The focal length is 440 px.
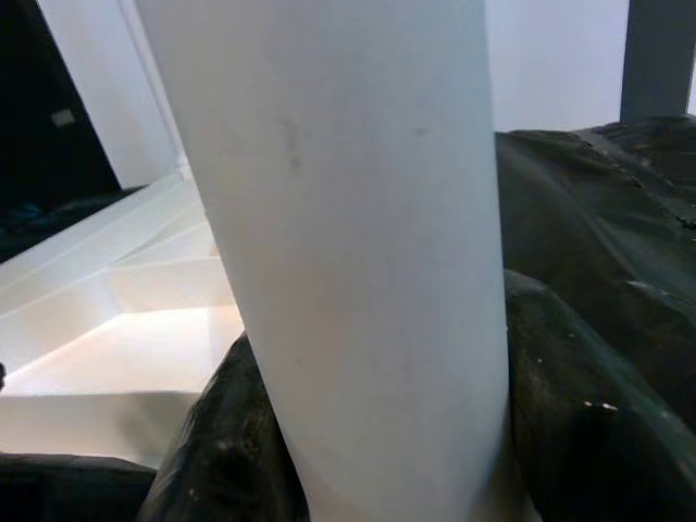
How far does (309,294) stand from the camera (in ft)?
0.17

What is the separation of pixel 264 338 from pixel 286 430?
0.01 m

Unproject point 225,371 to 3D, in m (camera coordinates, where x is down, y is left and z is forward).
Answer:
(0.018, 0.019, 0.067)

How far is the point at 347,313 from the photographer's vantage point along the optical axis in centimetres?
5.3

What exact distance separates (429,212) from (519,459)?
0.125 feet

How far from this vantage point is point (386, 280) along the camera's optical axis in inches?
2.06

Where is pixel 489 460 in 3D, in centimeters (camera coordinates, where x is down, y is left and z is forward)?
(2.9, -2.0, 6.2)

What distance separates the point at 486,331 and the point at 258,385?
0.03m

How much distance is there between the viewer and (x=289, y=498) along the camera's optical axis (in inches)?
2.39

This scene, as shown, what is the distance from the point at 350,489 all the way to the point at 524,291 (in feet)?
0.13

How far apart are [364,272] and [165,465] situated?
36 mm

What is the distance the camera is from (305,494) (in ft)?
0.21

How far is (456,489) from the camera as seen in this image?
0.198ft

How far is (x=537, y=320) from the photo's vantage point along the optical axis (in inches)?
2.52

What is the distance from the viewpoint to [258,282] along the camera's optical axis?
0.06 metres

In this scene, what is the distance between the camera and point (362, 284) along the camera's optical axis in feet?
0.17

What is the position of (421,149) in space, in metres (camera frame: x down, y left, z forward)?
(-0.012, -0.008, 0.051)

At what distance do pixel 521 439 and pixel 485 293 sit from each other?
0.070 feet
